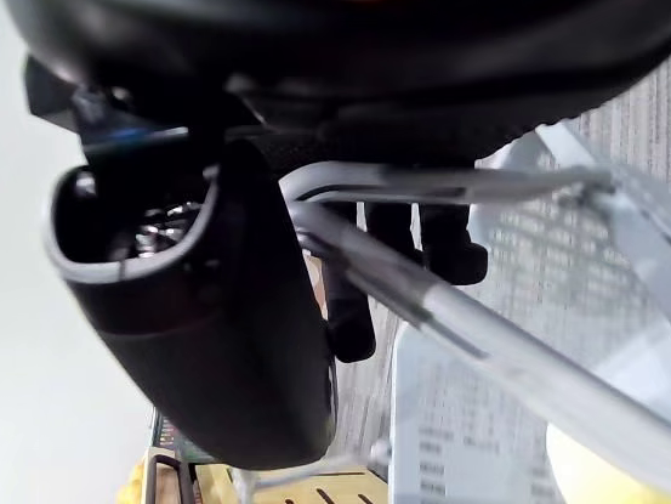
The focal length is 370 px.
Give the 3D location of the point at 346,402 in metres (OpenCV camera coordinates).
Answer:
(0.040, 0.543, 1.329)

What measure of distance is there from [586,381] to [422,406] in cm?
22.5

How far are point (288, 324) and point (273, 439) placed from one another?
0.101 ft

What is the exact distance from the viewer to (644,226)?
0.531ft

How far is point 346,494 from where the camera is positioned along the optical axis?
812 millimetres

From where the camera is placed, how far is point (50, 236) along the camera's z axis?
0.05 meters

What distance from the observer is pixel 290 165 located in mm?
83

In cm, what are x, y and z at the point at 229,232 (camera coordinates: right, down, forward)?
(-1.5, -0.3, 5.4)

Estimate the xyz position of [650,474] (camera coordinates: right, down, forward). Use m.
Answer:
(0.088, 0.062, 0.099)

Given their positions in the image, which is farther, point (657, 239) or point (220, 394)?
point (657, 239)

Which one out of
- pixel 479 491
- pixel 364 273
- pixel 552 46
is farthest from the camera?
pixel 479 491

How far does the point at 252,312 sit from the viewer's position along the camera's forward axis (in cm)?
5.9

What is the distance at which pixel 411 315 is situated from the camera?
0.311 ft

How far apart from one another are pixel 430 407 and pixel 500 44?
0.30 m

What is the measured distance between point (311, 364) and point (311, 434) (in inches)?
0.81

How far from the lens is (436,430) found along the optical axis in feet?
0.96

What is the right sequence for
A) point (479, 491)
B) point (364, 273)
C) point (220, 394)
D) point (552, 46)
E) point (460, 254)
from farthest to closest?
1. point (479, 491)
2. point (460, 254)
3. point (364, 273)
4. point (220, 394)
5. point (552, 46)

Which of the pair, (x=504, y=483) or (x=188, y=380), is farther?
(x=504, y=483)

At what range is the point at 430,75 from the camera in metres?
0.05

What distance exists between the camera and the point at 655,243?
162 millimetres

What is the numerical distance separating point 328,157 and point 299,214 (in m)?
0.02

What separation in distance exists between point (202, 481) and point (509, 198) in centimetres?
85.2

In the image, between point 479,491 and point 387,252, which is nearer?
point 387,252
